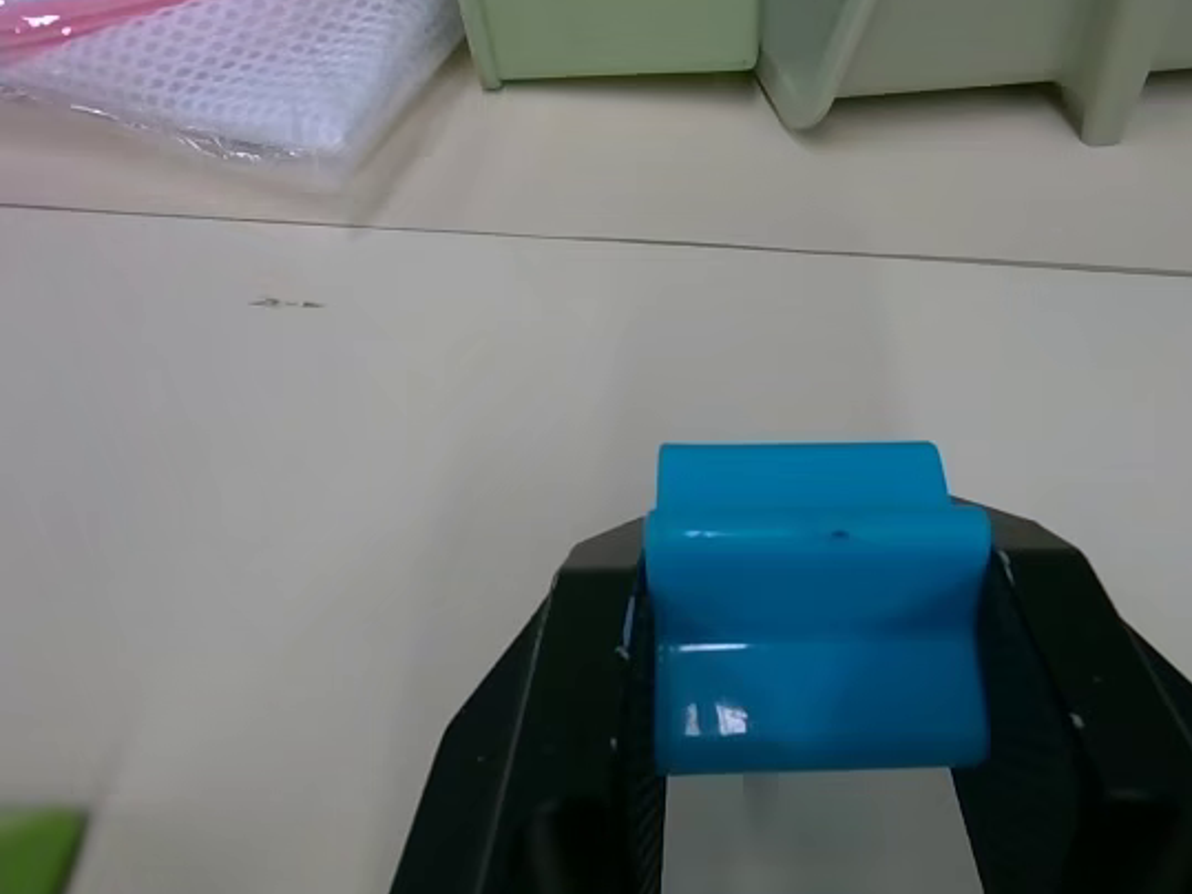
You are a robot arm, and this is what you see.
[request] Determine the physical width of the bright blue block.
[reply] The real-world width of the bright blue block is close to 0.029 metres.
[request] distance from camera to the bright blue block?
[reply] Judging by eye, the bright blue block is 0.077 metres from the camera.
